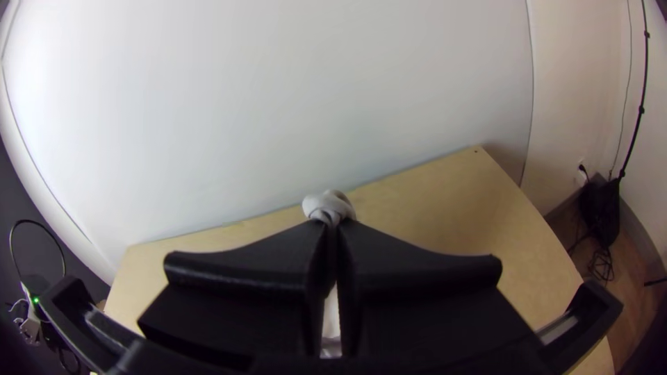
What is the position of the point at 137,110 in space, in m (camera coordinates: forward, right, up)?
(0.399, -0.439, 0.108)

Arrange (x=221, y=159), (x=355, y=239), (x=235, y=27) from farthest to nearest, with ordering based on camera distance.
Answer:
(x=221, y=159) → (x=235, y=27) → (x=355, y=239)

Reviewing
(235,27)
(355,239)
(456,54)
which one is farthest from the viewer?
(456,54)

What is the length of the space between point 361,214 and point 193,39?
18.60 inches

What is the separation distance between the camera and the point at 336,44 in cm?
39.9

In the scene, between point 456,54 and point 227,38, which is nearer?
point 227,38

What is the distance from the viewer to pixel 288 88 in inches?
17.09

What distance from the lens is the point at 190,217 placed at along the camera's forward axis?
573 mm

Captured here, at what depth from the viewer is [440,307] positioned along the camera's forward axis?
0.035 meters

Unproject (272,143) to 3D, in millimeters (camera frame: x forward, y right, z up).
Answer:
(490, -125, 32)

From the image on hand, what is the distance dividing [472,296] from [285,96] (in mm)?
447

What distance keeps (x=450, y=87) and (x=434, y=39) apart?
0.117 m

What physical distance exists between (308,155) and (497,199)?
1.293ft

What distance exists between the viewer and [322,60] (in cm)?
41.2

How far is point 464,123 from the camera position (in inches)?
20.26

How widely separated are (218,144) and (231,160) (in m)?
0.047

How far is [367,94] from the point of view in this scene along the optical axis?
45.7cm

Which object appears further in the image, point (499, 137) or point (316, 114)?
point (499, 137)

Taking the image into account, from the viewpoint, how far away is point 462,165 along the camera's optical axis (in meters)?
0.453

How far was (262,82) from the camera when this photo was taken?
16.54 inches

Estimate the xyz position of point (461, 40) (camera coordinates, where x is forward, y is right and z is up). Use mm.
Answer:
(406, 273, 249)

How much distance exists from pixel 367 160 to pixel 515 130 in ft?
1.512

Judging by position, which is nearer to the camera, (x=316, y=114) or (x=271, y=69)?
(x=271, y=69)
